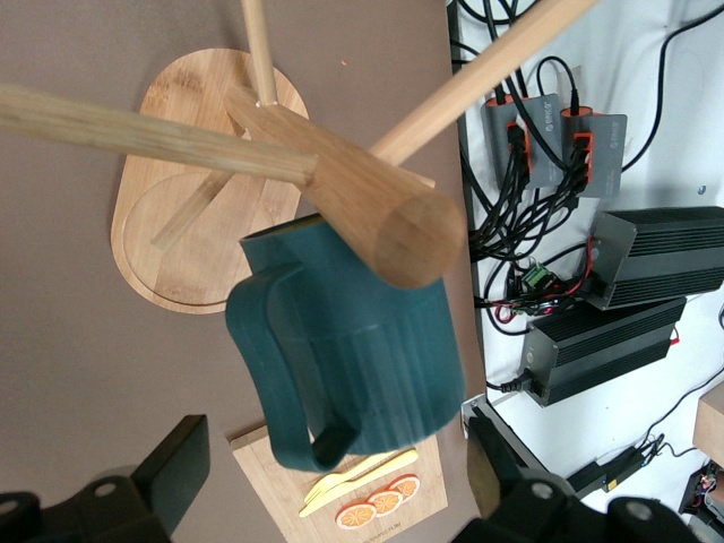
Operator: So how far away from us is the cup at 350,362 in this picture?
Robot: 16.3 cm.
Operator: So how far away from us is the spot at pixel 192,86 in this picture?
Robot: 31.2 cm.
Operator: So how far away from us is the spot at pixel 448,378 in this picture?
Robot: 17.9 cm.
Operator: So how far away from us is the spot at pixel 43,286 in this picture?
Robot: 34.1 cm.
Operator: So how far away from us is the spot at pixel 492,147 in this picture?
Robot: 45.1 cm.
